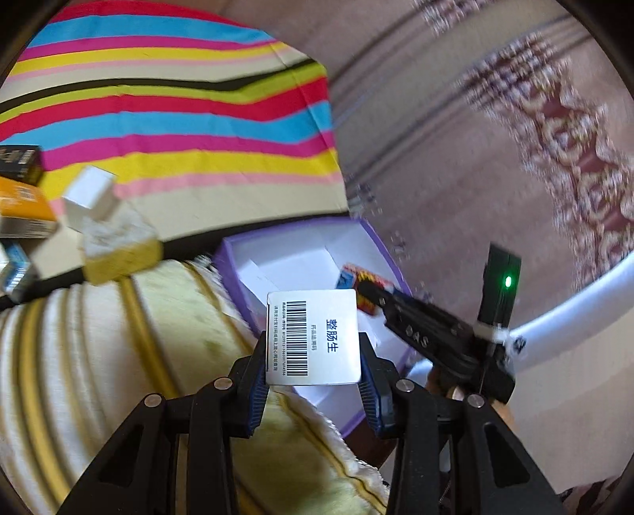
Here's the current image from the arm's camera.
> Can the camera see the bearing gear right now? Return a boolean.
False
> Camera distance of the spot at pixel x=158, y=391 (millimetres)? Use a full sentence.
The distance from the camera to the spot at pixel x=158, y=391 is 91 millimeters.
